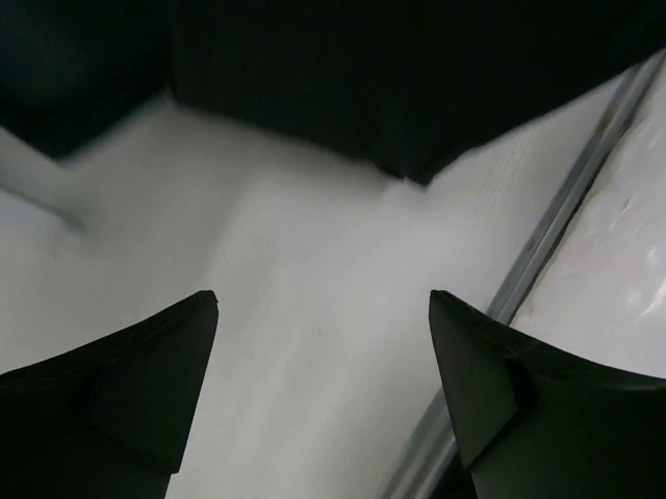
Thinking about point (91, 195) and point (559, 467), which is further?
point (91, 195)

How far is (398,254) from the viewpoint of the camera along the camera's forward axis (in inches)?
13.23

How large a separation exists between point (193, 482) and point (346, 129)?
34.2cm

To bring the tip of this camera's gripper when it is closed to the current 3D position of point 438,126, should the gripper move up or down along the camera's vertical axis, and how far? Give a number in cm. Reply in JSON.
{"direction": "up", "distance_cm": 10.0}

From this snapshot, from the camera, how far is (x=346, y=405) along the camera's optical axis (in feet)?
1.172

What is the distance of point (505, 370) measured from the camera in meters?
0.082

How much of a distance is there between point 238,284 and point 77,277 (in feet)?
0.463

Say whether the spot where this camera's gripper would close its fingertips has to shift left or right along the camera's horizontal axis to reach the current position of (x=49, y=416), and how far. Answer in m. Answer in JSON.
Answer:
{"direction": "left", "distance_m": 0.040}

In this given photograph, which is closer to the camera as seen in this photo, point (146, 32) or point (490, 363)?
point (490, 363)

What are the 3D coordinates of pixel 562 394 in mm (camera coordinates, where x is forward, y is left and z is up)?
(62, -35, -21)

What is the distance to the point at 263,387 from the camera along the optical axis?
358mm

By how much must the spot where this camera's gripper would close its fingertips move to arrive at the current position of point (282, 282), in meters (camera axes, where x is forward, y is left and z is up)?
(0.193, 0.039, -0.006)

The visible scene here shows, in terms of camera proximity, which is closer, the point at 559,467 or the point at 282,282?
the point at 559,467

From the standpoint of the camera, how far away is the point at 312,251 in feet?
1.109

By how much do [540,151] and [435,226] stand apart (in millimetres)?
101

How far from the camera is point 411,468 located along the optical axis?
365mm

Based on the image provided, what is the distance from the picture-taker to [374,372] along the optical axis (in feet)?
1.154

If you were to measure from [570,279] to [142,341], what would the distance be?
33.6cm

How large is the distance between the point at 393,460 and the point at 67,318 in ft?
1.036

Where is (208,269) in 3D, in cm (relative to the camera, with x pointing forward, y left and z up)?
(34.3, 10.7, -1.2)

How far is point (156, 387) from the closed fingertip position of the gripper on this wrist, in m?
0.064

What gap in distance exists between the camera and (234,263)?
1.121 feet

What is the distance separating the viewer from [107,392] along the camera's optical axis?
0.081m

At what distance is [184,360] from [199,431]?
28.9 centimetres

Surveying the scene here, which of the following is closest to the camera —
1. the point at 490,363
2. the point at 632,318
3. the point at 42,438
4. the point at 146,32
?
the point at 42,438

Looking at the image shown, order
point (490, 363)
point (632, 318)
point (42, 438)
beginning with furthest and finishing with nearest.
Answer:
1. point (632, 318)
2. point (490, 363)
3. point (42, 438)

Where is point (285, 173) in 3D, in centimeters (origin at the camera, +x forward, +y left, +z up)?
(32.9, 4.1, 6.7)
